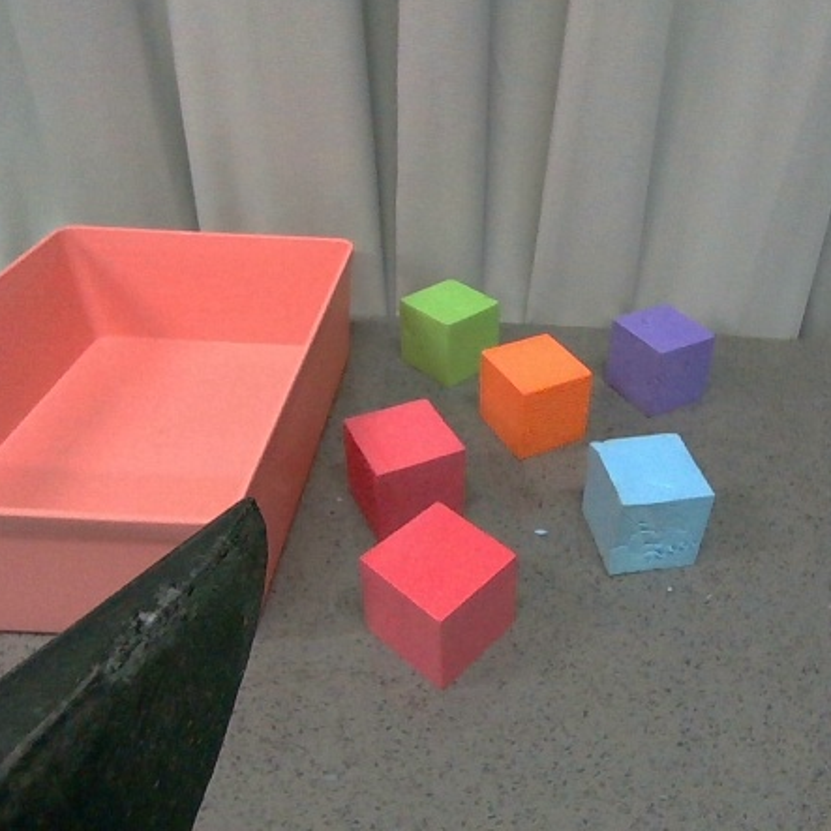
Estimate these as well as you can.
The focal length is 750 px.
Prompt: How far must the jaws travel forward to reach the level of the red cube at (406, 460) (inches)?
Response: 11 inches.

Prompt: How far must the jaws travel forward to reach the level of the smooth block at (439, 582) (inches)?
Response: 8 inches.

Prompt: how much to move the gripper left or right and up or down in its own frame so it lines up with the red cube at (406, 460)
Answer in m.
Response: Left 0.07 meters, down 0.20 meters.

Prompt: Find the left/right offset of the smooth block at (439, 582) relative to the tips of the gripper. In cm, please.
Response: Left 4 centimeters.

